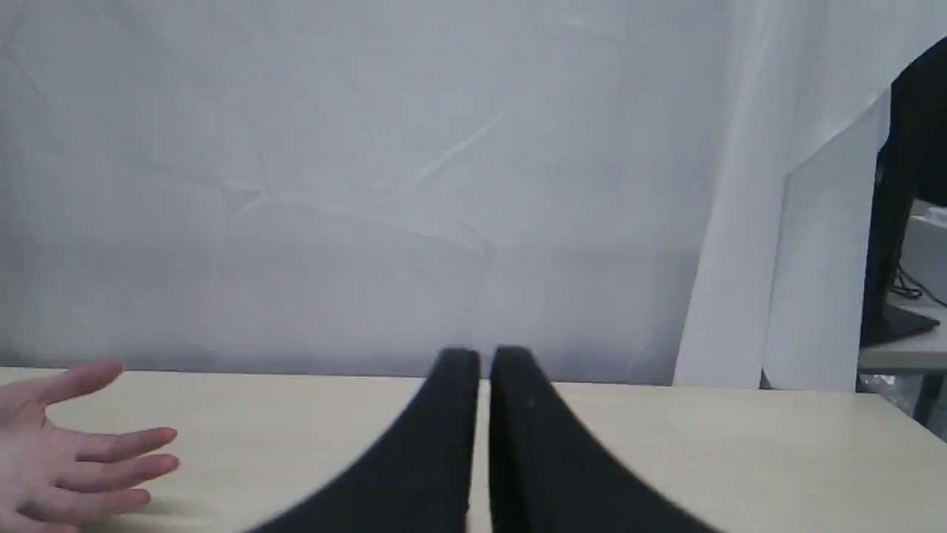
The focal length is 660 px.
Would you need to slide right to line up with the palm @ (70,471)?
no

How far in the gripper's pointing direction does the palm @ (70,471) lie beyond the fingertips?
23.5 centimeters

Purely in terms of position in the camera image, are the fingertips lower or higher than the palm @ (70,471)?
higher

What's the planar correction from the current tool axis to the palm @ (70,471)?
26.0 centimeters to the left / 21.6 centimeters down

